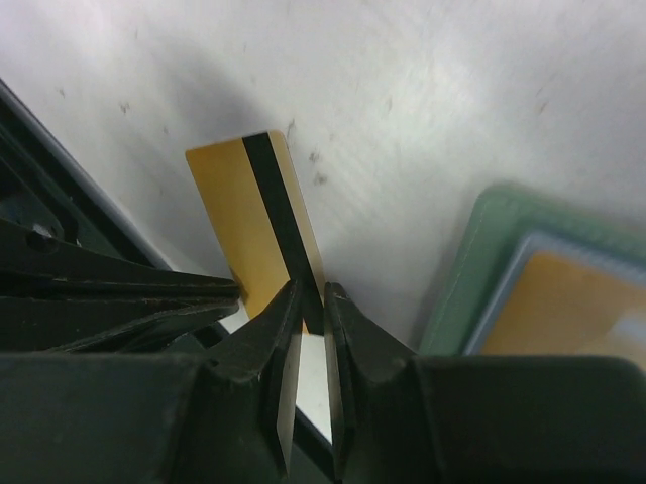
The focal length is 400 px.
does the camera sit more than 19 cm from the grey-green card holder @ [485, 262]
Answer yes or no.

no

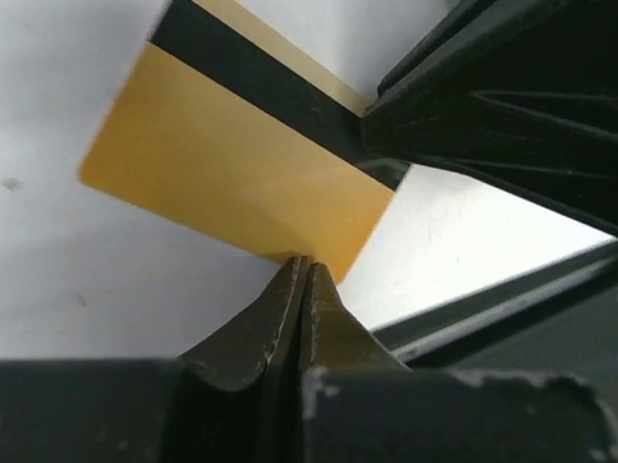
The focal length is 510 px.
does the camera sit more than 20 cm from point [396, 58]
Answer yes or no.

no

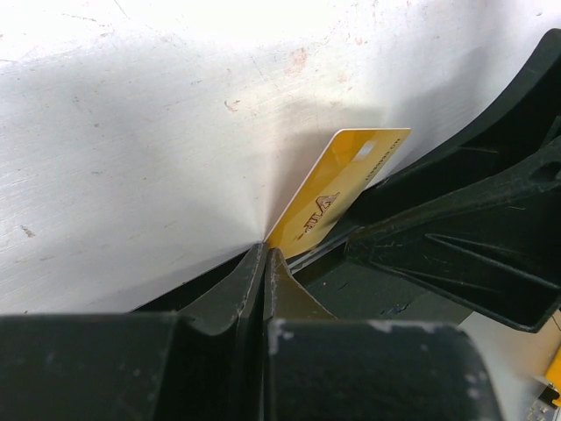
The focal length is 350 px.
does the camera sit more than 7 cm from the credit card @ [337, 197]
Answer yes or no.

yes

